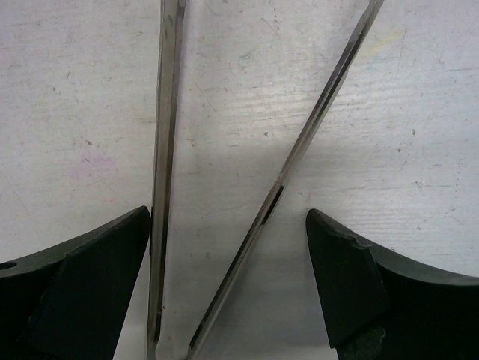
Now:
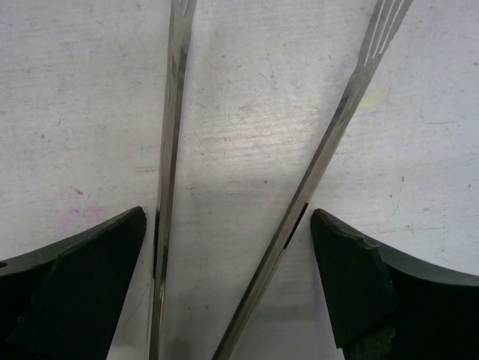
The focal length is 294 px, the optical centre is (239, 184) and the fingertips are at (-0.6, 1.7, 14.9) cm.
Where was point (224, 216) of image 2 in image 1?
[224, 168]
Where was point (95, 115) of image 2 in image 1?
[100, 66]
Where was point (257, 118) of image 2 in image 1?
[259, 67]
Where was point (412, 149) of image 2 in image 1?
[427, 99]
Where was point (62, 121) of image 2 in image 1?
[71, 73]
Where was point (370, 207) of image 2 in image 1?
[376, 162]
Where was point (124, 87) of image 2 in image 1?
[127, 37]
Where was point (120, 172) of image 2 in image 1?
[125, 123]
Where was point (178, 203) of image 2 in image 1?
[179, 155]
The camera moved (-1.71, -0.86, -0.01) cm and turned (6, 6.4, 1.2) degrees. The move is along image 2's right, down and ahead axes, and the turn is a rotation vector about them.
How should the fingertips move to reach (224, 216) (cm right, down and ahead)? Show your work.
In image 1: (224, 168)
Lens distortion: small
Without the rotation = (224, 168) rotated by (-6, -6.4, -1.2) degrees = (191, 200)
Disparity in x = 191 - 224 = -33 px
Pixels from centre = 191 - 239 = -48 px
Depth = (focal length * move right - pixels from centre * move ahead) / disparity = (294 * (-1.71) - (-48) * (-0.01)) / (-33) = (-502.74 - 0.48) / (-33) = -503.22 / (-33) = 15.2 cm
Right of the camera = (x - centre x) * depth / focal length = (224 - 239) * 15.2 / 294 = -0.8 cm
Down from the camera = (y - centre y) * depth / focal length = (216 - 184) * 15.2 / 294 = 1.7 cm
Offset = (right, down, depth) - fingertips = (-0.8, 1.7, 15.2) - (-0.6, 1.7, 14.9) = (-0.2, 0.0, 0.3) cm
If I closed now, would that point be between the fingertips? yes
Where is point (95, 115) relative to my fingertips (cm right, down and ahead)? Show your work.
In image 1: (100, 66)
Lens distortion: small
Without the rotation = (100, 66) rotated by (-6, -6.4, -1.2) degrees = (61, 98)
Disparity in x = 61 - 95 = -34 px
Pixels from centre = 61 - 239 = -178 px
Depth = (focal length * move right - pixels from centre * move ahead) / disparity = (294 * (-1.71) - (-178) * (-0.01)) / (-34) = (-502.74 - 1.78) / (-34) = -504.52 / (-34) = 14.8 cm
Right of the camera = (x - centre x) * depth / focal length = (95 - 239) * 14.8 / 294 = -7.2 cm
Down from the camera = (y - centre y) * depth / focal length = (115 - 184) * 14.8 / 294 = -3.5 cm
Offset = (right, down, depth) - fingertips = (-7.2, -3.5, 14.8) - (-0.6, 1.7, 14.9) = (-6.6, -5.2, -0.1) cm
If I closed now, would that point be between the fingertips? no
